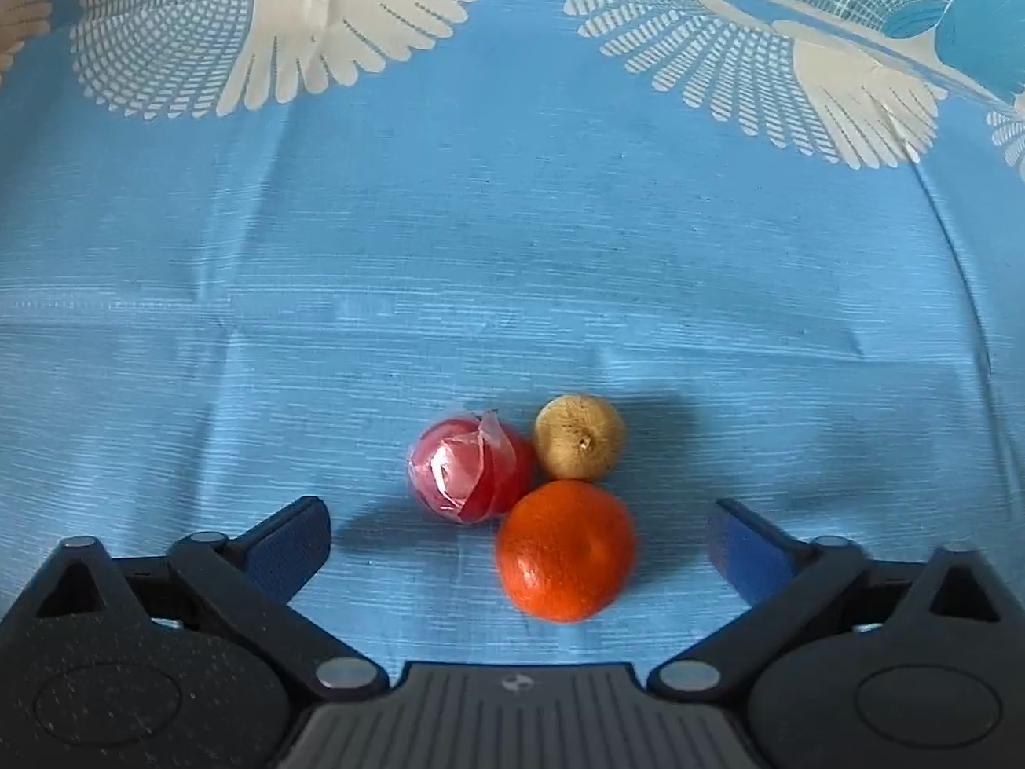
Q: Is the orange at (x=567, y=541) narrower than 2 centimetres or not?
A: No
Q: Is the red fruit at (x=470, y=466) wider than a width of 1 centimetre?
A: Yes
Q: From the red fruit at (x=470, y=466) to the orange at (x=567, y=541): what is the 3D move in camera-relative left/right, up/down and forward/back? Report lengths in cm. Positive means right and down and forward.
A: [+2.4, +1.6, -1.2]
